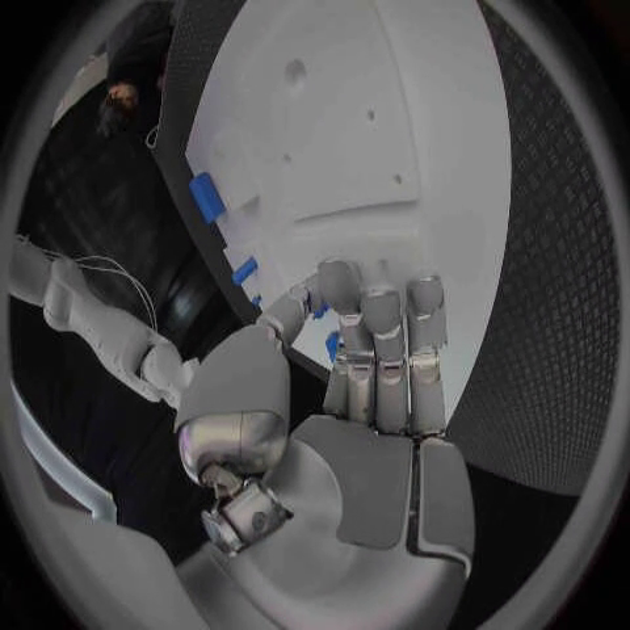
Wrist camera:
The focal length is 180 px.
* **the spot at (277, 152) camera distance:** 12.3 cm.
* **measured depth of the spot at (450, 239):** 8.8 cm.
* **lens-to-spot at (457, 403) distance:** 16.1 cm.
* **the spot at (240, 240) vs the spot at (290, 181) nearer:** The spot at (290, 181).
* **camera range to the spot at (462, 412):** 16.2 cm.
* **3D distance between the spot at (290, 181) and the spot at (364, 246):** 7.3 cm.
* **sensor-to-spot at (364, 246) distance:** 12.4 cm.
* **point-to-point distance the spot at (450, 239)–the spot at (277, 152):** 13.7 cm.
